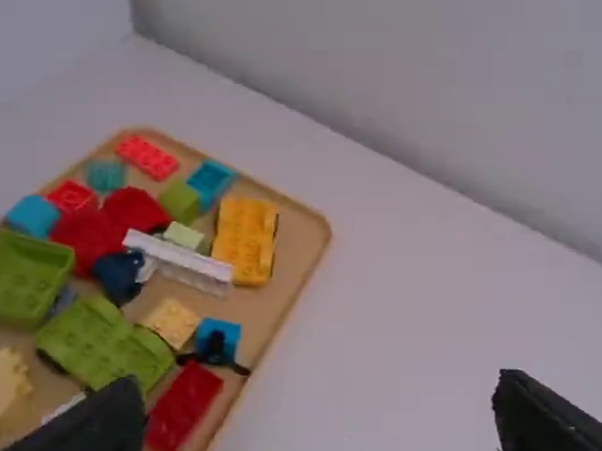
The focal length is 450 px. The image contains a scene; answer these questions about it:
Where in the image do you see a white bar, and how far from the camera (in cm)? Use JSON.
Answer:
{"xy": [178, 260], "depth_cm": 38.0}

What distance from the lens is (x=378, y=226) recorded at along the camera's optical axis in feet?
1.640

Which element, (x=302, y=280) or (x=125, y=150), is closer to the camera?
(x=302, y=280)

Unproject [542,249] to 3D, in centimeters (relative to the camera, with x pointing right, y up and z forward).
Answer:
(29.4, -2.9, 52.7)

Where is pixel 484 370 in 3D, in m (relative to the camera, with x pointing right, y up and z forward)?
(0.174, -0.139, 0.411)

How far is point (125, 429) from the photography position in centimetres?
8.6

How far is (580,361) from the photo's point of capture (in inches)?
17.18

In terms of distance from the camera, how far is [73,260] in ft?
1.184

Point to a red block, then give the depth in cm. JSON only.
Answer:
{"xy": [182, 408], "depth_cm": 32.3}

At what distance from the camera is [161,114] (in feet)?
1.799

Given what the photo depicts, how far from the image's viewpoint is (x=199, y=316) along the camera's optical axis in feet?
1.283

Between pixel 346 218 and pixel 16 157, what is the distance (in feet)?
1.153

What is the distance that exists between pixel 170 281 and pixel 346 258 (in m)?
0.177

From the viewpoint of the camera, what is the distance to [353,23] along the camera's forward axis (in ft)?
1.670

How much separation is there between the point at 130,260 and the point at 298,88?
341mm

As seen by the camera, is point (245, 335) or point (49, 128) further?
point (49, 128)

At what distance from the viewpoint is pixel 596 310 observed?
0.483 m

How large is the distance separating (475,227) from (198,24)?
17.78 inches

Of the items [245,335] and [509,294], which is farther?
[509,294]
